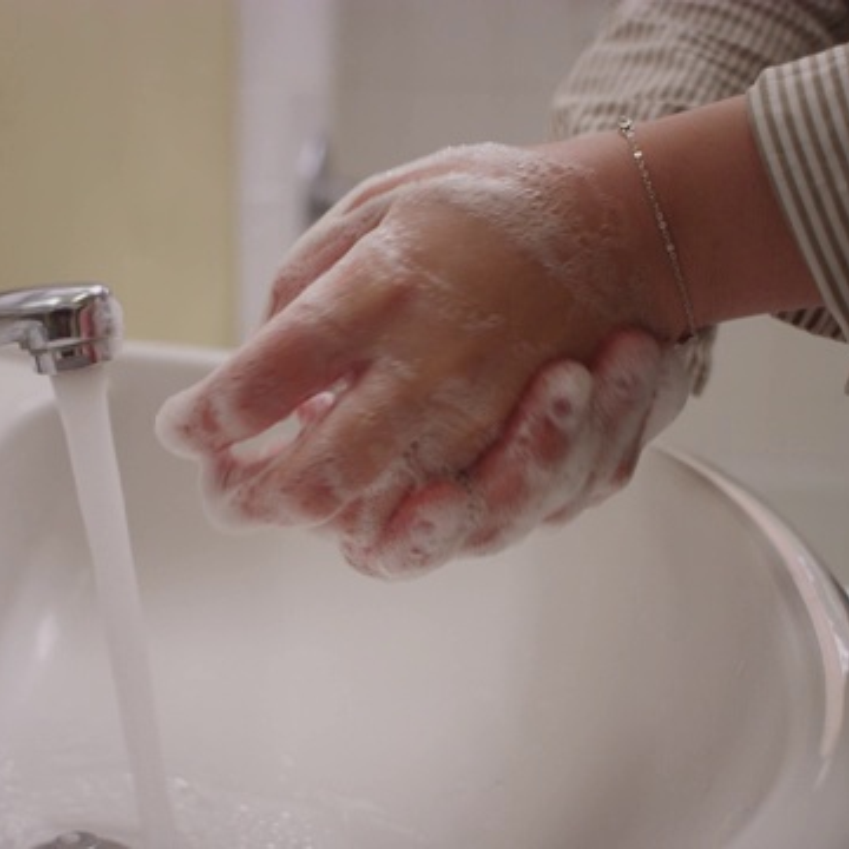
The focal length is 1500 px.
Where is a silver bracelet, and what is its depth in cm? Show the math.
Location: (661, 225)
Edge pixels: (626, 119), (694, 336)
Apparent span = √((694 − 626)² + (336 − 119)²) = 227 px
Actual span ≈ 6.2 cm
Depth = focal length × actual span / apparent span = 1500 × 6.2 / 227 = 41.0 cm
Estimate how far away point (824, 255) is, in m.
0.39
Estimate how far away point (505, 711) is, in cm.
53.5
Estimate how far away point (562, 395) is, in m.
0.38
